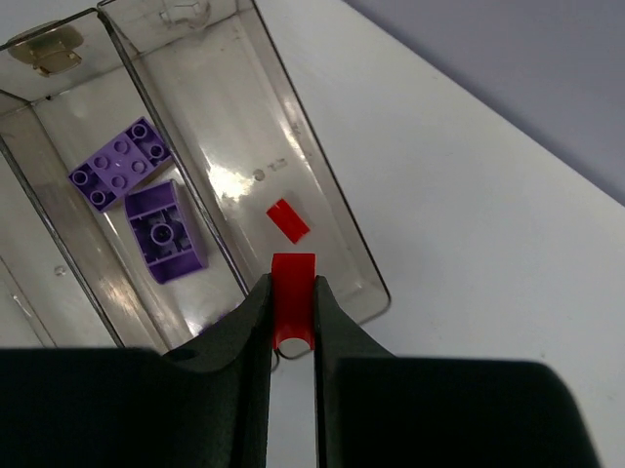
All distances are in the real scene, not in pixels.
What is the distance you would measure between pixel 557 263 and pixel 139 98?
1.131ft

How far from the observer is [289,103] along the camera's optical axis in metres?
0.273

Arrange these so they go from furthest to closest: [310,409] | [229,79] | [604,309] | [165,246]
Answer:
[604,309] → [310,409] → [229,79] → [165,246]

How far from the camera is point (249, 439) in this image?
0.256ft

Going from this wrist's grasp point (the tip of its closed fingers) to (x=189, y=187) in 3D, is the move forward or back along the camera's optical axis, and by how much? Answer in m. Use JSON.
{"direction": "forward", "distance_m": 0.068}

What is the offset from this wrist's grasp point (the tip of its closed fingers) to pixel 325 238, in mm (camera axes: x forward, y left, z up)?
(138, -17, 16)

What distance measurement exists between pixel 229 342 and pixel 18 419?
5.3 centimetres

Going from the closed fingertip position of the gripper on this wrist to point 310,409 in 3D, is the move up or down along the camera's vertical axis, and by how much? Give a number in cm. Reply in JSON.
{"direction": "down", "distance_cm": 11.9}

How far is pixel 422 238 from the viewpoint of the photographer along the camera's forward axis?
11.66 inches

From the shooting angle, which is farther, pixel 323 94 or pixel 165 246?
pixel 323 94

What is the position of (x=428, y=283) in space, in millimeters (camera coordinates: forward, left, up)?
(300, -92, -37)

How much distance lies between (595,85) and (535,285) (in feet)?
0.537

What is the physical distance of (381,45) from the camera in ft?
0.904

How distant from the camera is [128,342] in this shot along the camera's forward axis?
0.276m

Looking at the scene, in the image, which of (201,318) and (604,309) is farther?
(604,309)

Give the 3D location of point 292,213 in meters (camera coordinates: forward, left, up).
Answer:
(0.270, 0.013, 0.017)

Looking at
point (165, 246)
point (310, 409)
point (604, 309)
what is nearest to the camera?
point (165, 246)

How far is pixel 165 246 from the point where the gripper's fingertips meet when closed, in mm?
121

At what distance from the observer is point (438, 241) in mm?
298

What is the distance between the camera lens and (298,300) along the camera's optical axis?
0.138 metres

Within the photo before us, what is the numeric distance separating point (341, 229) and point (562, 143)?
0.187 m

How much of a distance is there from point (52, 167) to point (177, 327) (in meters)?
0.138

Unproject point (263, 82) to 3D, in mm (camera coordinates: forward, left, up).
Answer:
(270, 34, 109)

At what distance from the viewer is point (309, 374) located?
296 mm

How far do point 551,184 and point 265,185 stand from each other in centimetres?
22.4

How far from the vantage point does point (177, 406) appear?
4.7 centimetres

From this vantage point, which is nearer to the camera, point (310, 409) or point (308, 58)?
point (308, 58)
